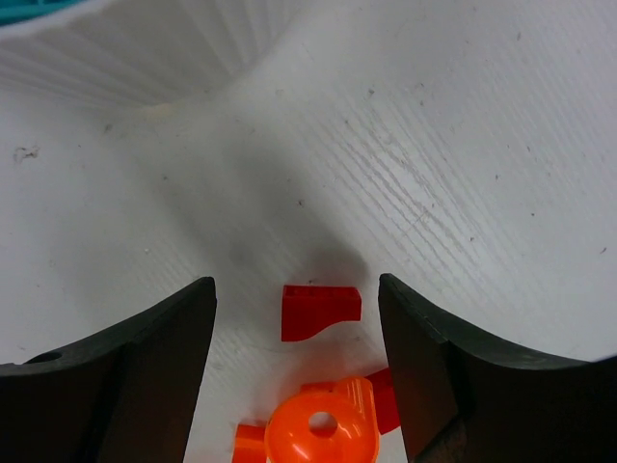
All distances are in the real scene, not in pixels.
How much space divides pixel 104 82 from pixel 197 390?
121mm

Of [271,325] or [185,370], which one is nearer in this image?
[185,370]

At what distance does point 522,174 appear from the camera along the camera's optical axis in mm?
160

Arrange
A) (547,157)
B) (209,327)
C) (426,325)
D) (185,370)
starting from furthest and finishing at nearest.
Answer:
(547,157)
(209,327)
(185,370)
(426,325)

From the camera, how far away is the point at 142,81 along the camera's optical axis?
0.489ft

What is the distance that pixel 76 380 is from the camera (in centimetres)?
6.1

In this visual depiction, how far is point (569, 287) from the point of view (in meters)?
0.168

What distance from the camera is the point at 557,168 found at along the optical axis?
0.524 feet

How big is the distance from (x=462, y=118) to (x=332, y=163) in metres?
0.057

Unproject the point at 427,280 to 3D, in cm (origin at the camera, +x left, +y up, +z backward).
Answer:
(-5.1, -2.0, -16.6)

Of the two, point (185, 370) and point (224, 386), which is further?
point (224, 386)

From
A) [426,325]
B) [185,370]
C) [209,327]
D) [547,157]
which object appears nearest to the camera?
[426,325]

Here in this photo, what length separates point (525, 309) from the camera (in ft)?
0.555

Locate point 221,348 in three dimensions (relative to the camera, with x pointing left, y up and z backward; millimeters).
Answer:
(39, -50, -168)

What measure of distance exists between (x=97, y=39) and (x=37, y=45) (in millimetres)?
23

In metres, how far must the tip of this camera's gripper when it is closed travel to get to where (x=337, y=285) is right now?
0.023

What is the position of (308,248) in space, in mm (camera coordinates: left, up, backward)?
(1, -6, -162)

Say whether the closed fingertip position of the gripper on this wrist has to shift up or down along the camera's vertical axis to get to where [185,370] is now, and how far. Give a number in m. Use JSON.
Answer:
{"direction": "down", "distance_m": 0.021}

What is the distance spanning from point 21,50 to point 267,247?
12.1 centimetres

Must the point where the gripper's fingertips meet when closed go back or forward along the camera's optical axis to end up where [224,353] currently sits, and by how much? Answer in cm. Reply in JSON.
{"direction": "forward", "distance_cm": 1.9}

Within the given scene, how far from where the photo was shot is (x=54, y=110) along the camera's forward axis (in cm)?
14.9

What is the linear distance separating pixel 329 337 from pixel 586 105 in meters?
0.145

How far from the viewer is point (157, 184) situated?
0.510 ft

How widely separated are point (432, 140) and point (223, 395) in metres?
0.144

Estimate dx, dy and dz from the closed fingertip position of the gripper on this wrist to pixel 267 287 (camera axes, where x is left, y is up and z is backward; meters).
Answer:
(0.013, -0.004, -0.015)

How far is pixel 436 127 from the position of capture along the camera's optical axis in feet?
0.511

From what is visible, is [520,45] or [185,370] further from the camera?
[520,45]
